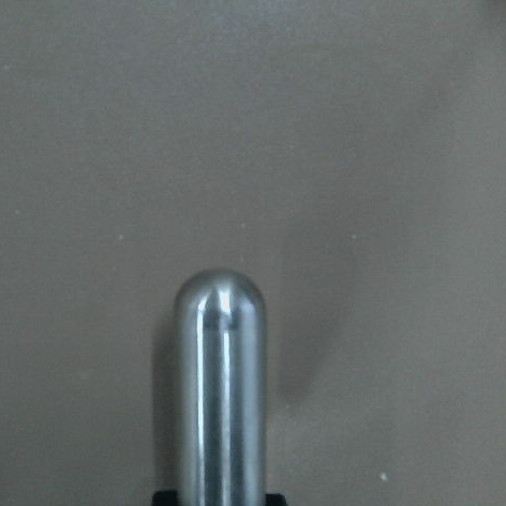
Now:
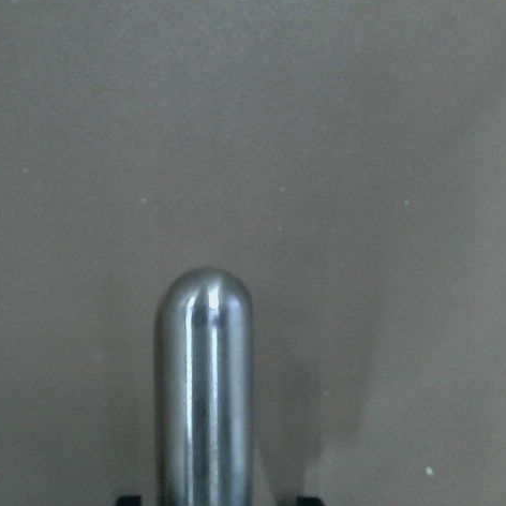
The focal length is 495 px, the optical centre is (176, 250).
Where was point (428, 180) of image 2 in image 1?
[372, 217]
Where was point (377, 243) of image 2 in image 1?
[329, 273]
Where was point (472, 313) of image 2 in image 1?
[416, 334]
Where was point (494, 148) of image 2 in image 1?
[431, 188]
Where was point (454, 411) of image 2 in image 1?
[403, 422]
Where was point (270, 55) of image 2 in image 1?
[230, 110]
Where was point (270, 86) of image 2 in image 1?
[230, 137]
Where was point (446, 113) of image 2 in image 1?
[386, 158]
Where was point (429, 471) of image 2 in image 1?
[384, 477]
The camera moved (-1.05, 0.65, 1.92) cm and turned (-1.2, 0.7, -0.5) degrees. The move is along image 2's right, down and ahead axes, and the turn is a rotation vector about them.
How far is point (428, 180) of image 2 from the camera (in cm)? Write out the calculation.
In image 1: (372, 217)
Lens distortion: small
With the camera's turn undone = (372, 217) rotated by (1.2, -0.7, 0.5) degrees = (366, 208)
Shift in x = 366 - 428 = -62 px
Pixels from centre = 366 - 176 = 190 px
Depth = (focal length * move right - pixels from centre * move ahead) / shift = (495 * (-1.05) - 190 * 1.92) / (-62) = (-519.75 - 364.8) / (-62) = -884.55 / (-62) = 14.3 cm
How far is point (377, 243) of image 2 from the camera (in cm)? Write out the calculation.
In image 1: (329, 273)
Lens distortion: small
With the camera's turn undone = (329, 273) rotated by (1.2, -0.7, 0.5) degrees = (322, 264)
Shift in x = 322 - 377 = -55 px
Pixels from centre = 322 - 176 = 146 px
Depth = (focal length * move right - pixels from centre * move ahead) / shift = (495 * (-1.05) - 146 * 1.92) / (-55) = (-519.75 - 280.32) / (-55) = -800.07 / (-55) = 14.5 cm
